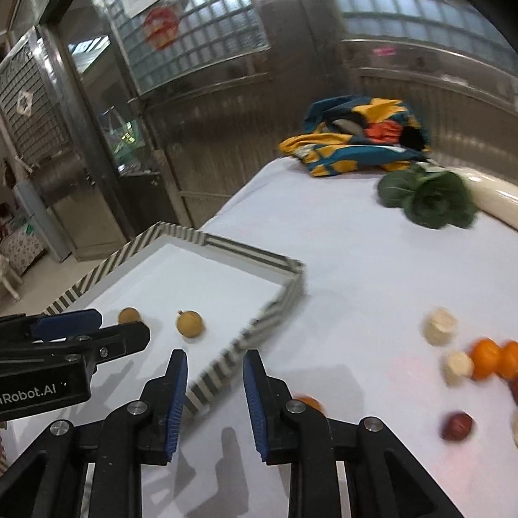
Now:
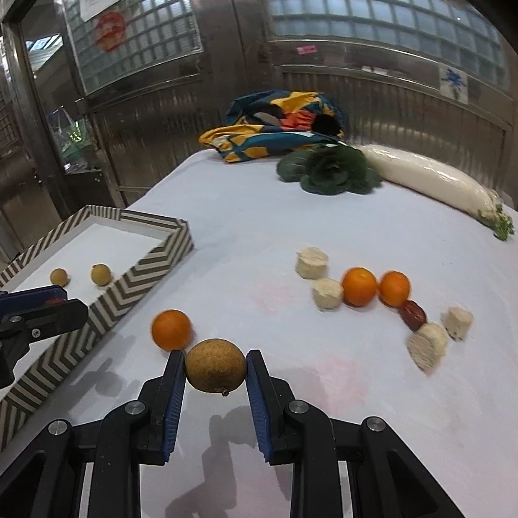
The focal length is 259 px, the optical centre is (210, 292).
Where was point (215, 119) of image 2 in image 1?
[288, 123]
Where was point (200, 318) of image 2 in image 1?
[331, 400]
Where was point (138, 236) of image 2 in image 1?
[232, 270]
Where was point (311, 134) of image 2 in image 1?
[402, 149]
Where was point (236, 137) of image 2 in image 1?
[322, 147]
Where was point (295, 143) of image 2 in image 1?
[387, 159]
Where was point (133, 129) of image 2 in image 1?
[194, 131]
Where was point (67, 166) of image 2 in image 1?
[121, 168]
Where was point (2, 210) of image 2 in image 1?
[53, 209]
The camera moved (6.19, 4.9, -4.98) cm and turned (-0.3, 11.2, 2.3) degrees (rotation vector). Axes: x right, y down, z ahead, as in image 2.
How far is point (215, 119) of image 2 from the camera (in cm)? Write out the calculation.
In image 1: (288, 123)
Lens distortion: too large to triangulate
Depth ≈ 65.7 cm
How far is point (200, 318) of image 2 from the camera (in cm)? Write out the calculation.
In image 1: (331, 400)
Lens distortion: too large to triangulate
Depth ≈ 22.2 cm
